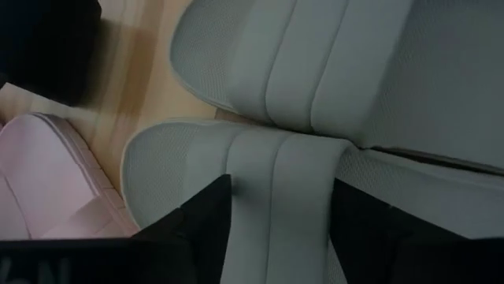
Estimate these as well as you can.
Q1. Which way in the image should the gripper move, vertically, to back off from the pink slide seen at 61,203? Reply with up or down.
A1. up

Q2. Destination is the grey slide seen at 373,72. Moving the pink slide seen at 61,203 there: closer to the camera or farther from the camera?
A2. closer

Q3. Is the grey slide seen at 373,72 situated to the left of the gripper?
A3. no

Q4. To reach the grey slide seen at 373,72 in this image, which way should the pink slide seen at 61,203 go vertically?
A4. up

